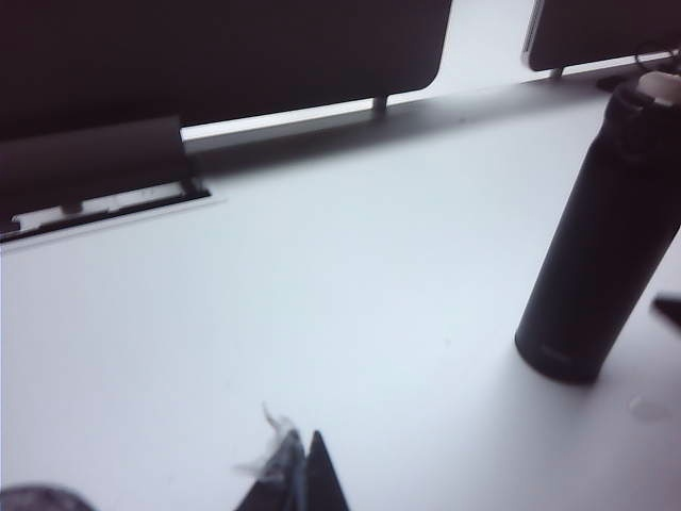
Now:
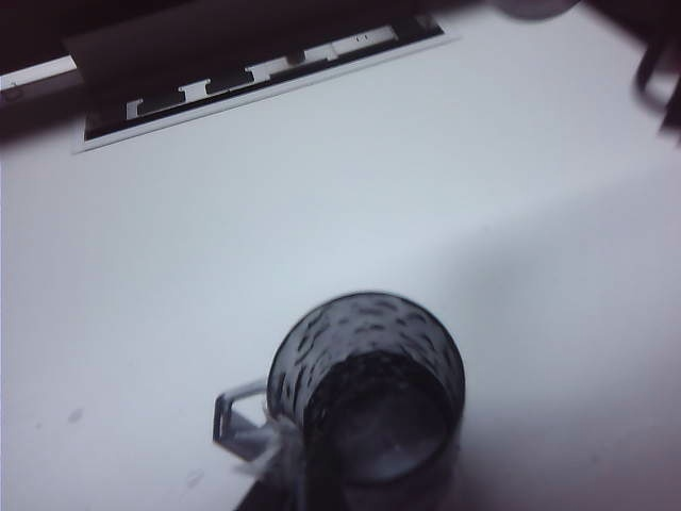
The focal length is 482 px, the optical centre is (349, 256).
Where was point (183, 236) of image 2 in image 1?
out of view
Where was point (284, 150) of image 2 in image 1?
[38, 303]
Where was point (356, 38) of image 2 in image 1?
[142, 193]
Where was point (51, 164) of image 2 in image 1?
out of view
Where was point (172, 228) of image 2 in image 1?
out of view
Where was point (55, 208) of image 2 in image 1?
out of view
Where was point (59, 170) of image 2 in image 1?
out of view
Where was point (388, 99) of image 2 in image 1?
[164, 251]
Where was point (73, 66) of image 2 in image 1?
out of view
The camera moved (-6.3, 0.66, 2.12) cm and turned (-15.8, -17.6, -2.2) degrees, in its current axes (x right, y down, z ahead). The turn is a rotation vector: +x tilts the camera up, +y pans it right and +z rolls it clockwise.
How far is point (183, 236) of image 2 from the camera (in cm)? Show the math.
Same point in image 1: out of view, so can't triangulate
Depth: about 37.6 cm
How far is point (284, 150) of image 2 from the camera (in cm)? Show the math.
Same point in image 1: (38, 303)
Lens distortion: small
Without the rotation = (38, 303) rotated by (15.8, 17.6, 2.2) degrees = (217, 163)
Parallax in x = 217 - 284 = -67 px
Pixels from centre = 217 - 349 = -132 px
Depth = (focal length * move right - pixels from centre * move ahead) / parallax = (482 * (-6.3) - (-132) * 2.12) / (-67) = (-3036.6 - (-279.84)) / (-67) = -2756.76 / (-67) = 41.1 cm
